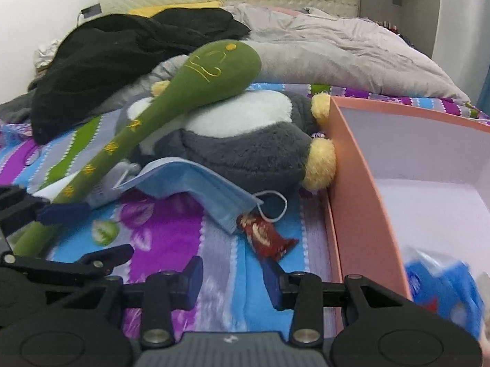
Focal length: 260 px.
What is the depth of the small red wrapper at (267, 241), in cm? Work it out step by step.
Actual size: about 6.1 cm
Edges: (237, 223), (285, 253)
Apparent size = sqrt((285 - 237)^2 + (253 - 223)^2) = 57 px
Depth = focal length * actual size / apparent size = 260 * 6.1 / 57 = 27.8 cm
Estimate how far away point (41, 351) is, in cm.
4.1
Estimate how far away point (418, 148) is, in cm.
27.9
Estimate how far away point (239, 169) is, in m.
0.253
